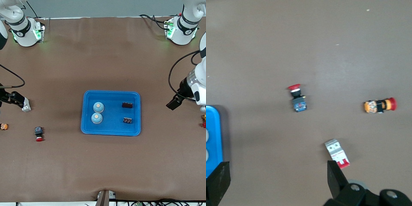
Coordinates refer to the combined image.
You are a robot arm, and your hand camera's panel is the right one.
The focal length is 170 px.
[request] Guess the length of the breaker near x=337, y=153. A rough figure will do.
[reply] Around 84 mm, longest side.
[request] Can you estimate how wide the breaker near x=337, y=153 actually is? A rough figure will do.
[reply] Probably around 37 mm.
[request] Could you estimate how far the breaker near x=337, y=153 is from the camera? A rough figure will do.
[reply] I'd say 450 mm.
